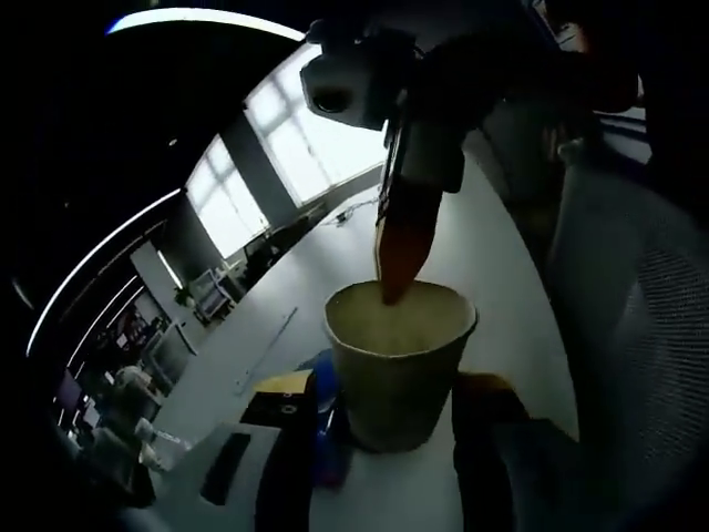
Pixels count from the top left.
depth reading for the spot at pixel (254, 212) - 3.10m
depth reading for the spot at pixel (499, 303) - 0.30m
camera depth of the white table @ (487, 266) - 0.37m
